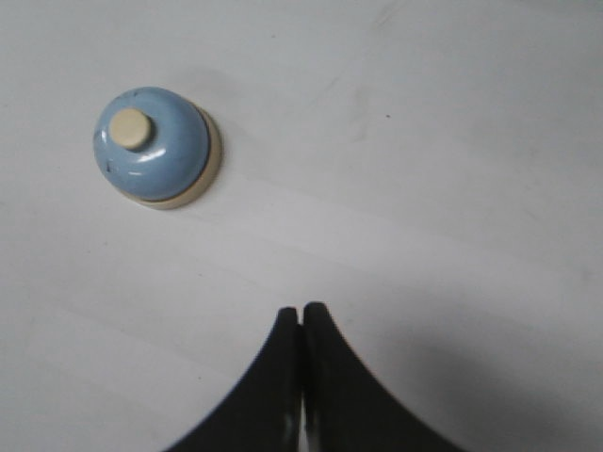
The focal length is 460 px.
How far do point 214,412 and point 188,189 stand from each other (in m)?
0.189

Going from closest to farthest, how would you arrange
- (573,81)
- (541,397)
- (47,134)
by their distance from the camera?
1. (541,397)
2. (573,81)
3. (47,134)

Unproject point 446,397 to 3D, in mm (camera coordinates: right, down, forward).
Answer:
(73, 91, 232)

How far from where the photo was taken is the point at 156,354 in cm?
25.0

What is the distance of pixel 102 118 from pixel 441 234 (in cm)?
18.5

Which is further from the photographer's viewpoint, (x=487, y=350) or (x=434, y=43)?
(x=434, y=43)

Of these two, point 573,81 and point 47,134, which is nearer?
point 573,81

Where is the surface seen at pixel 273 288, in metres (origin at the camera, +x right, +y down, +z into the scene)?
(-0.013, 0.040, 0.249)

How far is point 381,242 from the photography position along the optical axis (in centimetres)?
24.8

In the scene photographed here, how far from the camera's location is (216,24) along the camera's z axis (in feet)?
0.912

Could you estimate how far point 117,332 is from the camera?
0.254 metres

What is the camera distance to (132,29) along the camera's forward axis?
0.283 m

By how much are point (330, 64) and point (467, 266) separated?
13.5 centimetres

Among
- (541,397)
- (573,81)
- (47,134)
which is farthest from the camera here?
(47,134)

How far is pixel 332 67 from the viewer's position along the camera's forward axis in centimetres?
26.6

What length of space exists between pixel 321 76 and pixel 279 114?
3.3 centimetres

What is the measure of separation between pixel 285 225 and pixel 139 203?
8.4 cm

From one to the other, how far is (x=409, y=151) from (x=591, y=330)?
126mm

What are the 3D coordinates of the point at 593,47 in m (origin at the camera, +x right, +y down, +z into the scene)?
(0.159, -0.091, 0.253)

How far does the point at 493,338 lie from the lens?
23.4 cm

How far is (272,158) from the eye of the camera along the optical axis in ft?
0.856

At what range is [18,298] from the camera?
26.3 cm

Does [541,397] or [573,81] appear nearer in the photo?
[541,397]
